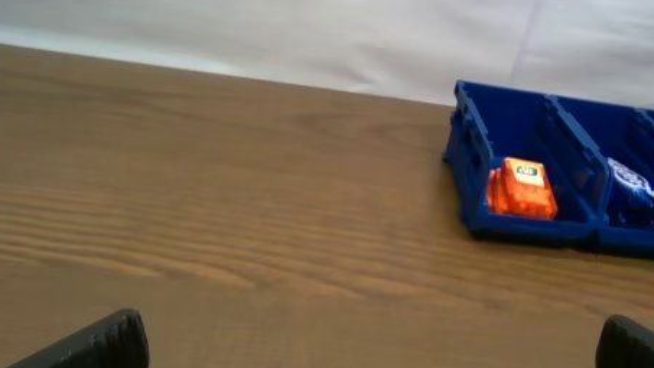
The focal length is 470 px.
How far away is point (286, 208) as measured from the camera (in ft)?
1.303

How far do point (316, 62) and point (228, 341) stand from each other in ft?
1.295

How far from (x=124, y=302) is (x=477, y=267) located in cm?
24.9

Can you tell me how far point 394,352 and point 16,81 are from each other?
49.8cm

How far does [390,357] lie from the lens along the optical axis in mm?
287

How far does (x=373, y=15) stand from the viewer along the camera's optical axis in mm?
550

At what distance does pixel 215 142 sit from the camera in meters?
0.472

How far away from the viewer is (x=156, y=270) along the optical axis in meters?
0.326

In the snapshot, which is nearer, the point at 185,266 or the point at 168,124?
the point at 185,266

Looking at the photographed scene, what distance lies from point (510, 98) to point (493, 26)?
0.422ft

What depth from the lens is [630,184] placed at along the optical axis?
389 millimetres

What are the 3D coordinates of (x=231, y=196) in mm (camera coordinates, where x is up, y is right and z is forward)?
(-11, -79, 403)

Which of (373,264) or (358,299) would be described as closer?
(358,299)

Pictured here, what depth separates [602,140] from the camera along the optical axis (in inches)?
19.11

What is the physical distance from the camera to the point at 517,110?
469 mm

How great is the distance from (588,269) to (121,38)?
22.82 inches

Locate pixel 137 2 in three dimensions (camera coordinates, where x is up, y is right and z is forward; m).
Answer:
(0.219, -0.226, 0.571)

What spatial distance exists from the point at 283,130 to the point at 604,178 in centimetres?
31.1

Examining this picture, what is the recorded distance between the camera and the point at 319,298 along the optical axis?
320mm

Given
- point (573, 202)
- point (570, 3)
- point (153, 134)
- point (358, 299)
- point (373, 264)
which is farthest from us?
point (570, 3)

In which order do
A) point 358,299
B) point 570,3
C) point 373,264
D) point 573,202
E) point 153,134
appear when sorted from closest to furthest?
point 358,299, point 373,264, point 573,202, point 153,134, point 570,3

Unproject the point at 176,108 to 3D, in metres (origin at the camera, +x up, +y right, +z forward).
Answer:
(0.082, -0.162, 0.521)

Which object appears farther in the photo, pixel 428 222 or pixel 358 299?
pixel 428 222
